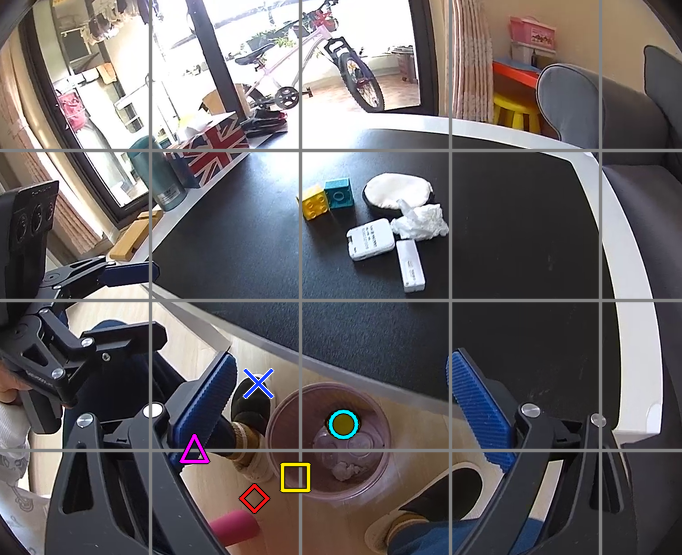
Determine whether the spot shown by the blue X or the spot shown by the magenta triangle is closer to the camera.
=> The spot shown by the magenta triangle
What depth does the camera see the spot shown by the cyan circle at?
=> 54.6 centimeters
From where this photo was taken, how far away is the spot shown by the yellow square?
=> 38.3 centimeters
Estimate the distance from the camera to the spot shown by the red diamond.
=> 48.5 centimeters
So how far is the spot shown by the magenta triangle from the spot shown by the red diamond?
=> 66.0 centimeters
